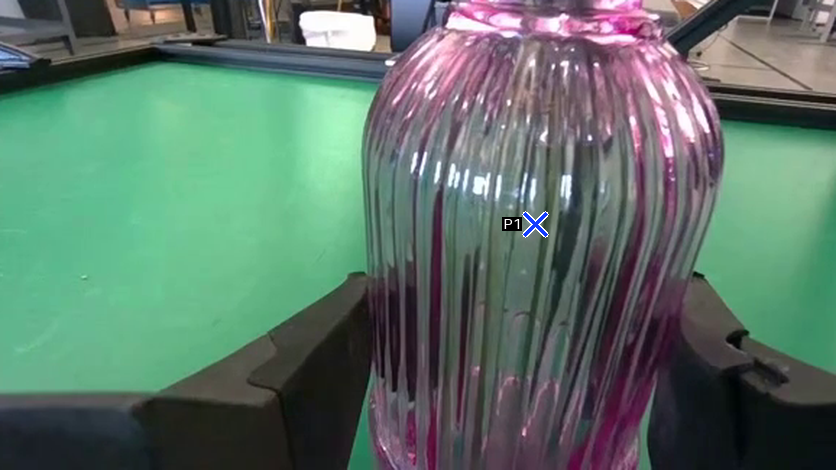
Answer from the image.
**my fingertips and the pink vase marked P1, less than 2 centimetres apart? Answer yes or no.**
No

